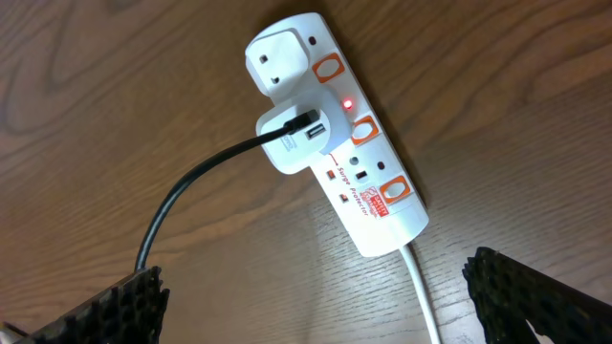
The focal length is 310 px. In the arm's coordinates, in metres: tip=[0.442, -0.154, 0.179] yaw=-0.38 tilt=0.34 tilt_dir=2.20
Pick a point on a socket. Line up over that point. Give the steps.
Socket: pixel (366, 168)
Spot straight below the gripper: (363, 166)
Offset right in the image ≈ 0.003 m
Offset up in the image ≈ -0.002 m
Image right, in the arm's axes = (cos(yaw), sin(yaw)) = (cos(-0.38), sin(-0.38)) = (0.929, -0.371)
Image up, in the arm's axes = (-sin(yaw), cos(yaw)) = (0.371, 0.929)
Move = offset right × image right + offset up × image up = 0.003 × (0.929, -0.371) + (-0.002) × (0.371, 0.929) = (0.002, -0.003) m
Goal = tip + move = (0.442, -0.154) + (0.002, -0.003) = (0.444, -0.157) m
Distance to move = √(0.002² + (-0.003)²) = 0.004 m
Lined up before the move (within 0.02 m)? 0.004 < 0.02, so yes
